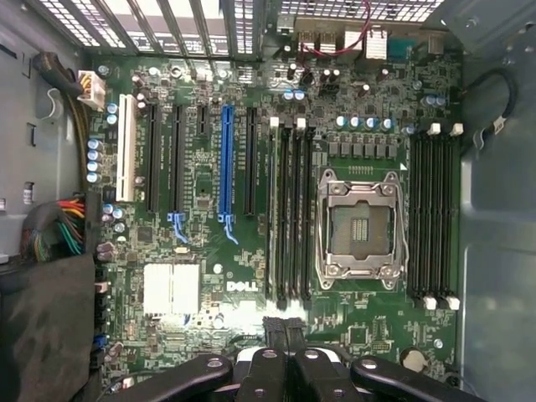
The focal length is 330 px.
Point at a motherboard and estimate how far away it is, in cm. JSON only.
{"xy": [278, 188], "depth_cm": 28.6}
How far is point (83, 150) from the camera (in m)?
0.274
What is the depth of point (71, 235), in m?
0.245
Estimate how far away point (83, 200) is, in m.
0.257
